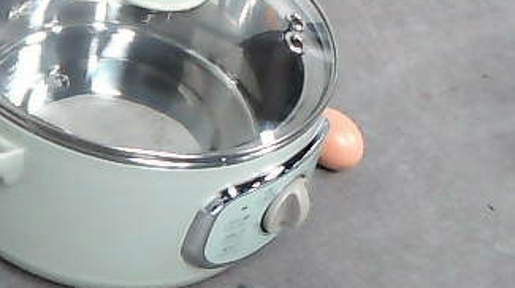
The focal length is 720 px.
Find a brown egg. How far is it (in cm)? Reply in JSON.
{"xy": [344, 140], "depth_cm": 55.6}
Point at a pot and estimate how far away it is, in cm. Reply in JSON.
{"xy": [122, 83], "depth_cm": 53.1}
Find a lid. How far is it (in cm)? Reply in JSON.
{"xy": [217, 56], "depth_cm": 52.0}
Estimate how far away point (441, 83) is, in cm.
69.9
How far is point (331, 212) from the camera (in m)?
0.54
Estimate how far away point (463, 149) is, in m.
0.64
